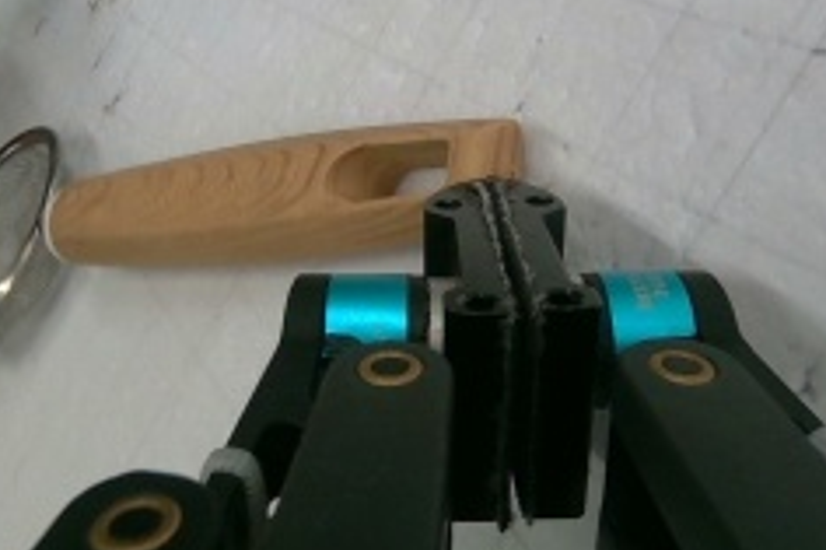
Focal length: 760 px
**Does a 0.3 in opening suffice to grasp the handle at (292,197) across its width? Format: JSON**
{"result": false}

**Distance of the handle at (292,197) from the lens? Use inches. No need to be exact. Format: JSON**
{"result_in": 5}

